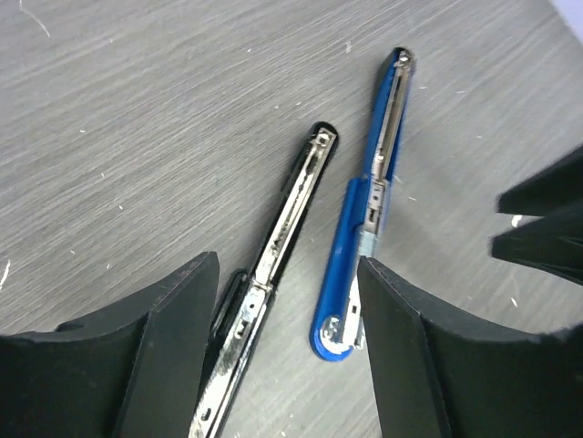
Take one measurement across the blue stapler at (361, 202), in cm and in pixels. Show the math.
True size ≈ 25.9 cm
Edges: (333, 360), (385, 73)
Apparent size = √((385 − 333)² + (360 − 73)²) = 292 px
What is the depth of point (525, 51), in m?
0.44
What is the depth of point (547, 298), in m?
0.36
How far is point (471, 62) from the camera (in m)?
0.40
